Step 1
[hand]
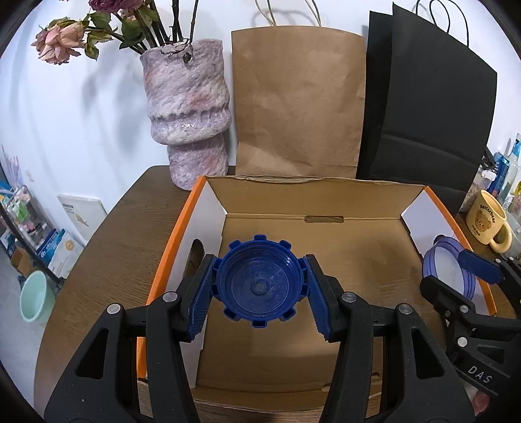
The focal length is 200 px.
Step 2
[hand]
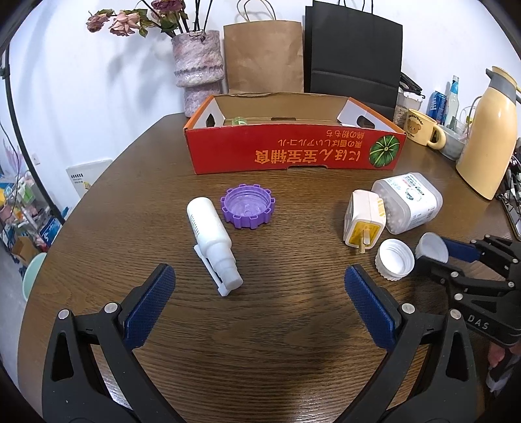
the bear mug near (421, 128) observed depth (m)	0.365
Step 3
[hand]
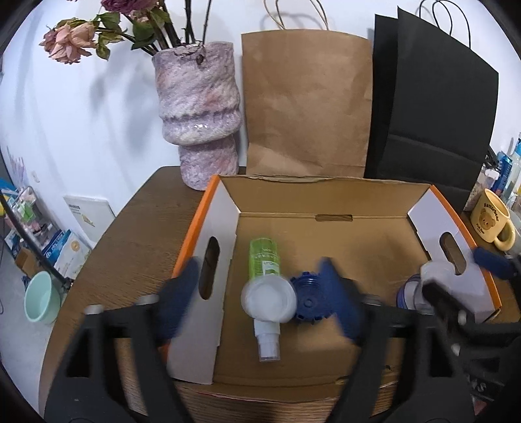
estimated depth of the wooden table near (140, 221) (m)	0.283
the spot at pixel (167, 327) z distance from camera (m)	0.063
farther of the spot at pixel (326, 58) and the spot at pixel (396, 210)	spot at pixel (396, 210)
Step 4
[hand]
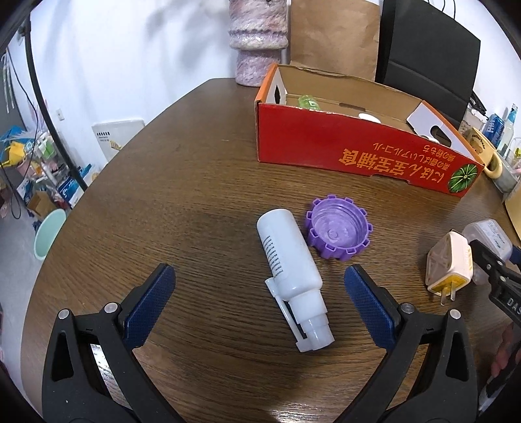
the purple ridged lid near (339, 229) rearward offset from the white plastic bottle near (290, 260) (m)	0.028
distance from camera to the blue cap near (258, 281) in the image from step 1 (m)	0.109
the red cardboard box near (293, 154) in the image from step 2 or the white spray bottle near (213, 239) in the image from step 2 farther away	red cardboard box
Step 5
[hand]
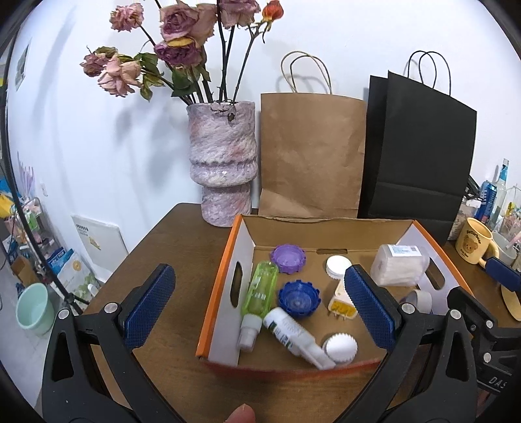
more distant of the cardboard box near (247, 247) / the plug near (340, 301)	cardboard box
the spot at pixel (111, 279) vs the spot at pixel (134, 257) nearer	spot at pixel (111, 279)
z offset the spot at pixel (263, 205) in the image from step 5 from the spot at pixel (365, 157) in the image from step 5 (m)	0.075
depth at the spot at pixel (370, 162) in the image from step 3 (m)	0.282
